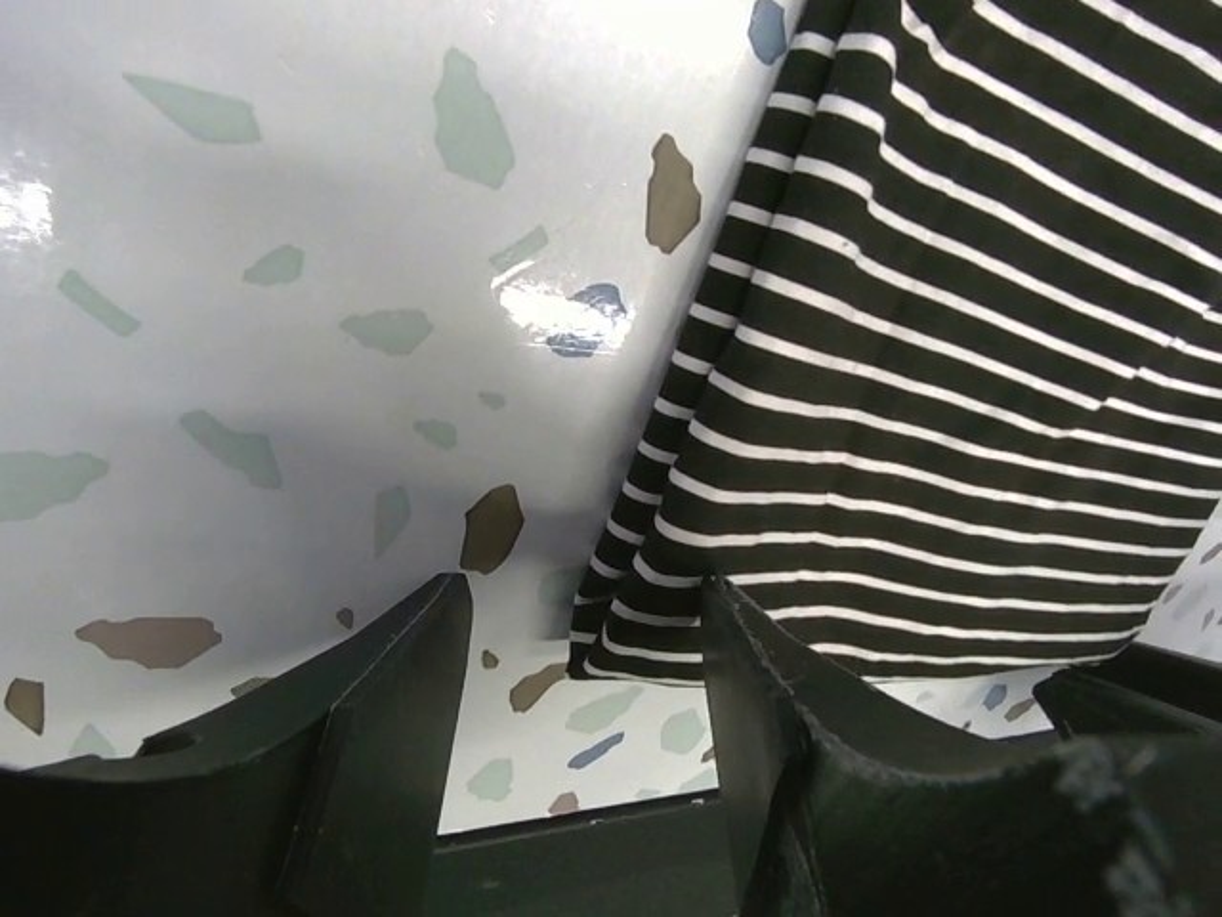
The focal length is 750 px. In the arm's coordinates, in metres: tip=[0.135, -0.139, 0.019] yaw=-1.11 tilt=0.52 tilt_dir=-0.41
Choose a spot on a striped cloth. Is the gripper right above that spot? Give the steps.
Striped cloth: pixel (936, 428)
Going straight down, the gripper lands at: (560, 553)
Offset right in the picture: about 0.089 m
Offset up in the picture: about 0.017 m
Picture right, in the arm's axes = (cos(yaw), sin(yaw)) = (cos(-1.11), sin(-1.11)) = (0.445, -0.896)
Picture up, in the arm's axes = (-sin(yaw), cos(yaw)) = (0.896, 0.445)
Move = offset right * picture right + offset up * picture up = 0.089 * (0.445, -0.896) + 0.017 * (0.896, 0.445) = (0.055, -0.072) m
Target = tip + move = (0.135, -0.139) + (0.055, -0.072) = (0.190, -0.211) m
Length of the move = sqrt(0.055^2 + (-0.072)^2) = 0.091 m
Lined up (within 0.02 m)? 0.091 >= 0.02, so no
